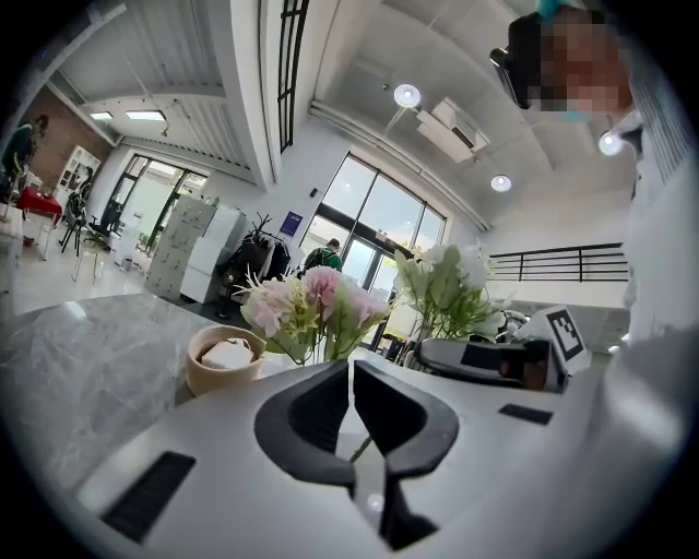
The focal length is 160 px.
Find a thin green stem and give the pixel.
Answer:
(359, 448)

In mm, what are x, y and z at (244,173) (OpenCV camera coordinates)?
(-2105, -2114, 2604)

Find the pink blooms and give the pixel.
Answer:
(316, 310)

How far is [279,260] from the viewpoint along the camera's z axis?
2783 mm

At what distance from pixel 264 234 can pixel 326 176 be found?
1844 millimetres

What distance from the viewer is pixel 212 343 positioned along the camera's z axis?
0.967 feet

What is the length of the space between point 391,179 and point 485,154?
101.50 inches

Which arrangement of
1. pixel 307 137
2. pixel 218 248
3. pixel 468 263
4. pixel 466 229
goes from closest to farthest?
pixel 468 263, pixel 218 248, pixel 307 137, pixel 466 229

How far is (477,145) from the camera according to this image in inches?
98.30

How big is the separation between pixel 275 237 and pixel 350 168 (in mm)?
2431

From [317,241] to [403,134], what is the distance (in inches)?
140.40

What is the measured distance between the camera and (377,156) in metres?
3.520

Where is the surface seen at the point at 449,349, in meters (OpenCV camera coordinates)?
(0.100, 0.071, 0.145)

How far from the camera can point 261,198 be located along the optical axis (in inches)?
111.35

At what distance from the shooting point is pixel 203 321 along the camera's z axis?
462 millimetres

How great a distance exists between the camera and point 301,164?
306.5cm

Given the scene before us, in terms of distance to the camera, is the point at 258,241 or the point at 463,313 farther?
the point at 258,241

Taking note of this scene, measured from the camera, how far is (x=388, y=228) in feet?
12.791

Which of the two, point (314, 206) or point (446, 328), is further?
point (314, 206)
